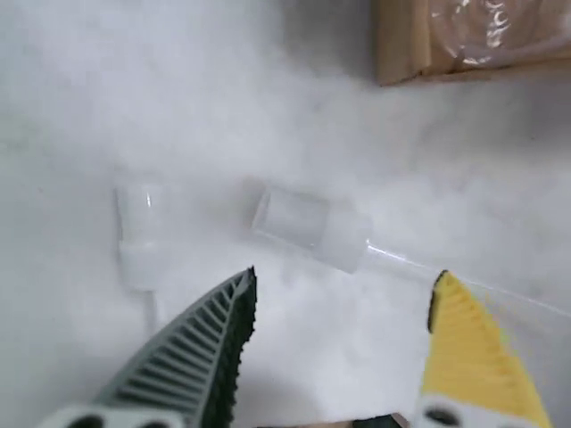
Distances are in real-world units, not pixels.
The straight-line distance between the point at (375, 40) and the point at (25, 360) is 19.3 centimetres.
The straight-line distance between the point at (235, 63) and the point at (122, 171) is 6.0 centimetres.
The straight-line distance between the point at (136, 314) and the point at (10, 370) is 6.4 centimetres.
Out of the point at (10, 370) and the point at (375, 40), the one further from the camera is the point at (10, 370).
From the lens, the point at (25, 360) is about 17.5 centimetres away.
